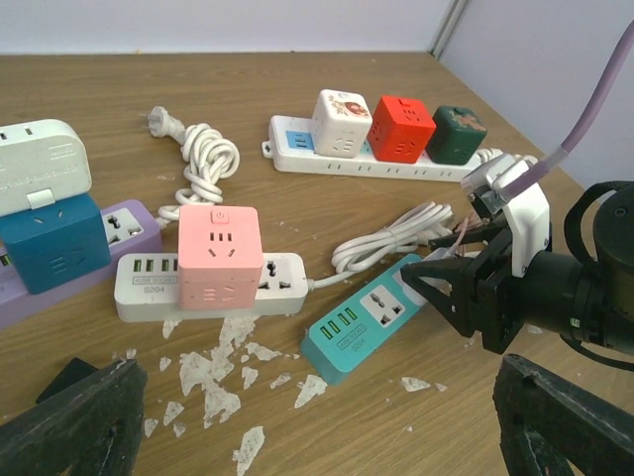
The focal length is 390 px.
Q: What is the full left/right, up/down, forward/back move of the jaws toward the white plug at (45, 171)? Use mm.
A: Left: 170mm; up: 8mm; forward: 165mm
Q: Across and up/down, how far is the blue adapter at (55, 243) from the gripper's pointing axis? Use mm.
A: Left: 177mm; down: 41mm
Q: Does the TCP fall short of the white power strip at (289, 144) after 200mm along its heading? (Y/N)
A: Y
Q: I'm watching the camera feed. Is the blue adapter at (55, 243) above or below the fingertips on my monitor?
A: Above
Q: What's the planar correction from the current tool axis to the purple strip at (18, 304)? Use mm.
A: Left: 222mm; down: 93mm
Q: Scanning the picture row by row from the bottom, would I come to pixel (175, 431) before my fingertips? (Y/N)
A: Y
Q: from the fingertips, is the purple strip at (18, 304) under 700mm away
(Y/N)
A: Y
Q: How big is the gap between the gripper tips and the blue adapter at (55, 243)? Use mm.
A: 244mm
